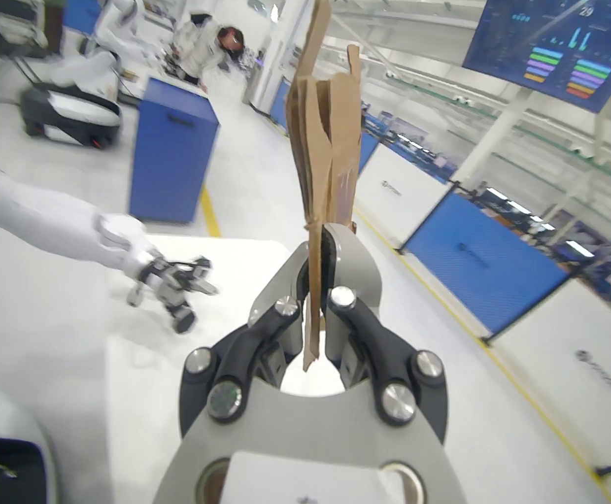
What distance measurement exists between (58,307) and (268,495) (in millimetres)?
1587

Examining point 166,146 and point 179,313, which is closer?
point 179,313

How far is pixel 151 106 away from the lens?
117.1cm

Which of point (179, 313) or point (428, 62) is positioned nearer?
point (179, 313)

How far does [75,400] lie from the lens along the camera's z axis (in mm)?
882

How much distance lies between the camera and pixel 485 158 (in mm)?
3175

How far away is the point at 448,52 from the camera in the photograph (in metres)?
3.631

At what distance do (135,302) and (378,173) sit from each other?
3.865 meters

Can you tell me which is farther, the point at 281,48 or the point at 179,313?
the point at 281,48

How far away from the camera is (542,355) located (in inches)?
83.47

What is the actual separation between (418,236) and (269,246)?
2.774 meters

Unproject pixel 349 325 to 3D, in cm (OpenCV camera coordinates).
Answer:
(1.6, 2.5, 8.1)

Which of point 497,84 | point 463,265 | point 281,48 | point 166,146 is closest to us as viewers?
point 166,146

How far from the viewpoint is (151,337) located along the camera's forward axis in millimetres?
533

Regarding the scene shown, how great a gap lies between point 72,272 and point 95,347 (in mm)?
482

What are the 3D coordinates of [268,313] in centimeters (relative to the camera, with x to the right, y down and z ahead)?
(-1.2, 2.2, 8.5)

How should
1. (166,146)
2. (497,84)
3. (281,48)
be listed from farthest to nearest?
(281,48) → (497,84) → (166,146)

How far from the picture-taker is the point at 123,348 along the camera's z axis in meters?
0.490

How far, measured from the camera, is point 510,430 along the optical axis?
181.3 cm

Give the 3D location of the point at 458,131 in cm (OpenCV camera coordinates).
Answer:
(246.5, -190.6, 362.4)

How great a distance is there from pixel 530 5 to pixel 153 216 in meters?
3.989

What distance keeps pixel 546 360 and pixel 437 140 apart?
3.406m

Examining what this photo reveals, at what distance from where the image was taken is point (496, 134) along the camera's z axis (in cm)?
301.6
